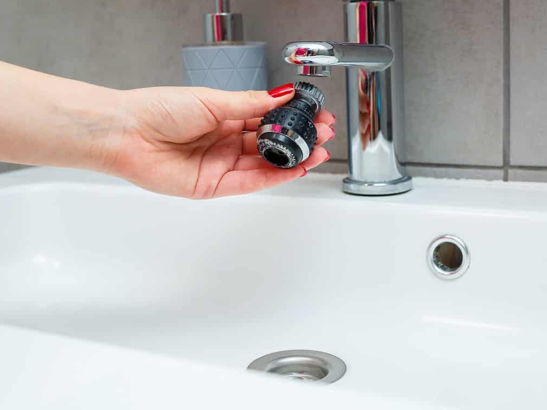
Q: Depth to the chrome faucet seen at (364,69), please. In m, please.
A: 0.884 meters.
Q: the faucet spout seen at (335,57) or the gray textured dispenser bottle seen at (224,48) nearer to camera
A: The faucet spout.
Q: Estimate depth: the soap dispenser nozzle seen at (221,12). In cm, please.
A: 96.5 centimeters.
